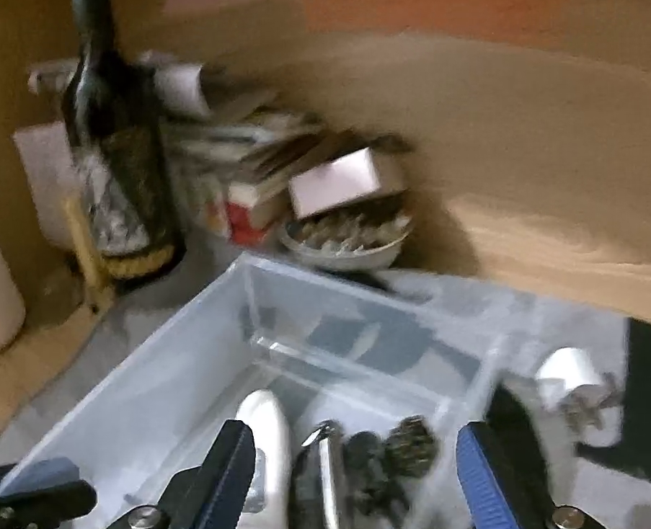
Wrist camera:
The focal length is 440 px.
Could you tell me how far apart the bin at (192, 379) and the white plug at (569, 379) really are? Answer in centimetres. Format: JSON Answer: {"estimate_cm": 22.6}
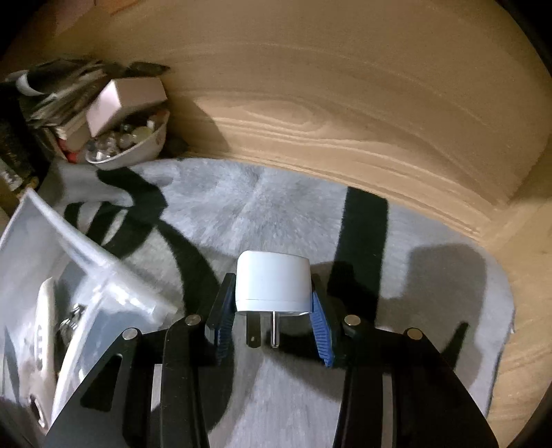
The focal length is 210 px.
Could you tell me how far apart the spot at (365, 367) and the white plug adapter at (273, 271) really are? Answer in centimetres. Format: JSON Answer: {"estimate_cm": 5.8}
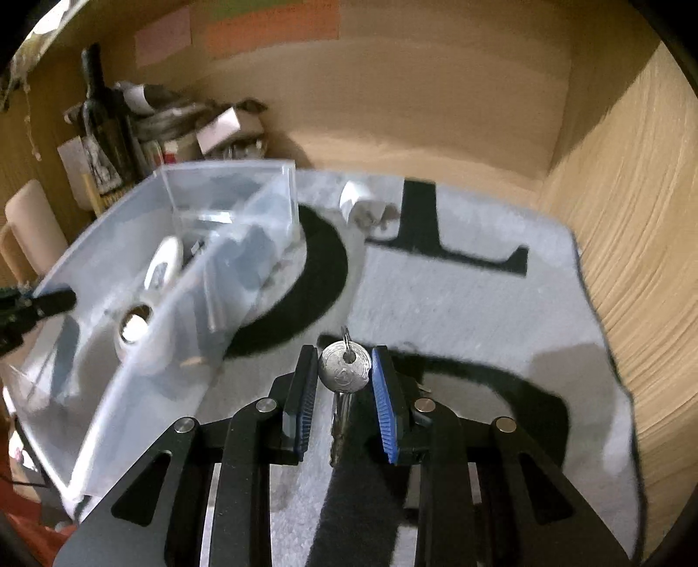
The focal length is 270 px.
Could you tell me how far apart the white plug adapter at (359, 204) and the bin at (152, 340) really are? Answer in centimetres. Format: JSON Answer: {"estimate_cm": 20.8}
